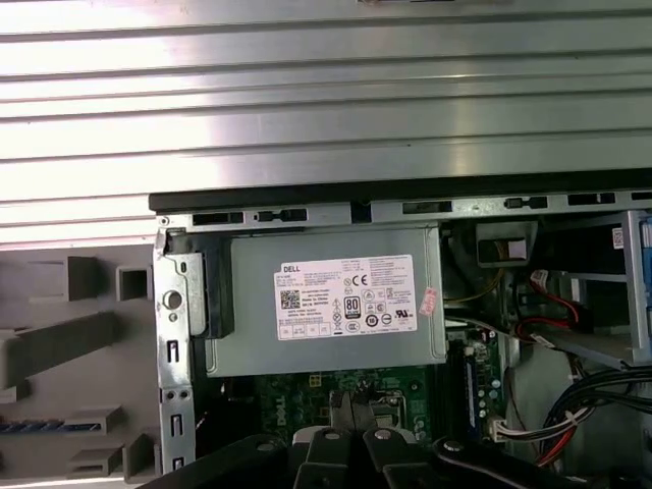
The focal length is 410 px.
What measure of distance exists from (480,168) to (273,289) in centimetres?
26.3

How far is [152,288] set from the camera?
1.089 ft

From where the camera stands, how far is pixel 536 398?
374 millimetres

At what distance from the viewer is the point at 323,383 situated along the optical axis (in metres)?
0.360

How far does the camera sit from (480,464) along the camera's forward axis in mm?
96

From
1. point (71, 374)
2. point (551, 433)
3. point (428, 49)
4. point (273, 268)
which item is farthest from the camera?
point (428, 49)

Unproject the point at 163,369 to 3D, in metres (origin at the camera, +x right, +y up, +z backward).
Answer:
(-0.083, -0.062, -0.208)

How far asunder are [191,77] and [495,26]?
301mm

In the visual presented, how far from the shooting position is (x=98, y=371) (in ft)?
1.206

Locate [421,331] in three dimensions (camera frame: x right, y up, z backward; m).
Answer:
(0.054, -0.045, -0.224)

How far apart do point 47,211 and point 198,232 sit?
25.7 centimetres

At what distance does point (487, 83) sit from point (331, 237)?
27.7cm

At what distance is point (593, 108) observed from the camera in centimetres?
39.2

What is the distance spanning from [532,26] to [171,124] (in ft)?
1.196

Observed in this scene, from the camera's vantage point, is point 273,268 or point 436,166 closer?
point 273,268

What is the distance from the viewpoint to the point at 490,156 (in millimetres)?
389

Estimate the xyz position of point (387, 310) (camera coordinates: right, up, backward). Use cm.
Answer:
(3.5, -3.3, -22.4)

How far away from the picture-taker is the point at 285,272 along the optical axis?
224 millimetres

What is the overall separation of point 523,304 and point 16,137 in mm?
502

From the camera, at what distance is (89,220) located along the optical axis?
1.244 feet

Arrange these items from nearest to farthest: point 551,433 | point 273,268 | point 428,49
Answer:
point 273,268 → point 551,433 → point 428,49

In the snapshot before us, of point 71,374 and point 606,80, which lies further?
point 606,80

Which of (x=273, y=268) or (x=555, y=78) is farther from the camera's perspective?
(x=555, y=78)
